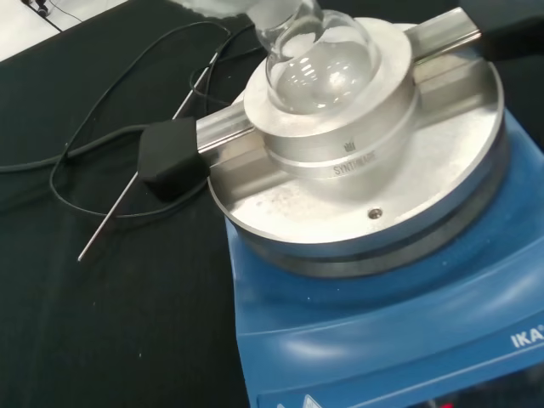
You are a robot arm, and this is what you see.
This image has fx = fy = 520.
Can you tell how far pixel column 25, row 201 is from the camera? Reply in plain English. Depth: 455mm.
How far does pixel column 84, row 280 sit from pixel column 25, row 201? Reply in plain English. Around 130mm, point to point.
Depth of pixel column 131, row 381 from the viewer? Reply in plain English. I'd estimate 306mm.
